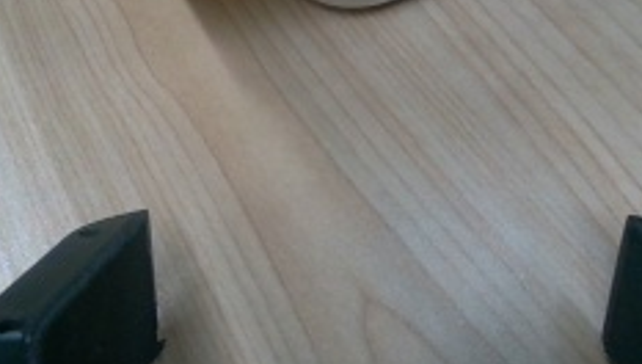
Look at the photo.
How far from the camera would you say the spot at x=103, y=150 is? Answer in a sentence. Measured from the camera, the spot at x=103, y=150 is 0.121 metres away.
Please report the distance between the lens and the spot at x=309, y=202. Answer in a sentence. From where the picture was taken, the spot at x=309, y=202 is about 0.115 metres away.
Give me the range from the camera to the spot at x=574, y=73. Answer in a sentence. The spot at x=574, y=73 has a depth from the camera of 0.134 metres.
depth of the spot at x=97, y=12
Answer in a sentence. From the viewpoint of this photo, the spot at x=97, y=12 is 0.142 metres away.
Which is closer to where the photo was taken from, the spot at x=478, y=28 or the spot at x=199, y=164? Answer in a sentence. Between the spot at x=199, y=164 and the spot at x=478, y=28, the nearer to the camera turns out to be the spot at x=199, y=164.
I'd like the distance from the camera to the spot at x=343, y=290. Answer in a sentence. The camera depth at the spot at x=343, y=290 is 0.105 metres.
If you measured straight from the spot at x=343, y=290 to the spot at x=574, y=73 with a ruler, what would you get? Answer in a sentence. Going straight from the spot at x=343, y=290 to the spot at x=574, y=73 covers 0.073 metres.
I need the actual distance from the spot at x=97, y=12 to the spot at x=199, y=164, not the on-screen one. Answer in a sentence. As the crow flies, the spot at x=97, y=12 to the spot at x=199, y=164 is 0.050 metres.
